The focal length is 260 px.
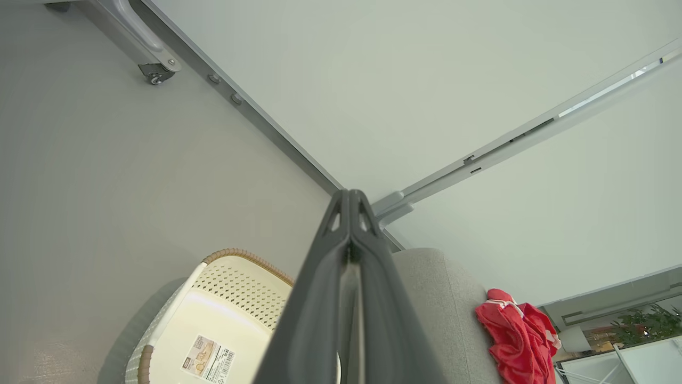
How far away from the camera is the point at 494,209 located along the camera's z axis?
916mm

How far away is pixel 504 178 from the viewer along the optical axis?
0.836m

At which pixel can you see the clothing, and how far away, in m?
(513, 336), 0.489 m

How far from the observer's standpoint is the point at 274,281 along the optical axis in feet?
1.543

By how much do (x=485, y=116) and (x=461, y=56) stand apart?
0.612ft

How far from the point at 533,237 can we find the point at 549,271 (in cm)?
26.1

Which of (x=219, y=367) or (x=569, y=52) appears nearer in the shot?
(x=219, y=367)

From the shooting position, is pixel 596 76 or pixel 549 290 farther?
pixel 549 290

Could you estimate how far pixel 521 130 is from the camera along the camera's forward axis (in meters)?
0.741

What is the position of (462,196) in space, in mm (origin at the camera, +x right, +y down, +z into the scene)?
(420, 45, 898)

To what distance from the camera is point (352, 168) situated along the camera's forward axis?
88.2 cm

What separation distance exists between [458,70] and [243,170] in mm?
626

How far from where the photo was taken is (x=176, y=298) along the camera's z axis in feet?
1.008

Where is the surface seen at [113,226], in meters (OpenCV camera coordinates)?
(-0.392, 0.075, 0.436)

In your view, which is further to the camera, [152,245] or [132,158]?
[132,158]

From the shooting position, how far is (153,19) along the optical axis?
26.90 inches

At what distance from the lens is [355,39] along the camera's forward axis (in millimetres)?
641

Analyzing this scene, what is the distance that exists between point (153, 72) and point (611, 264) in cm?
172.6
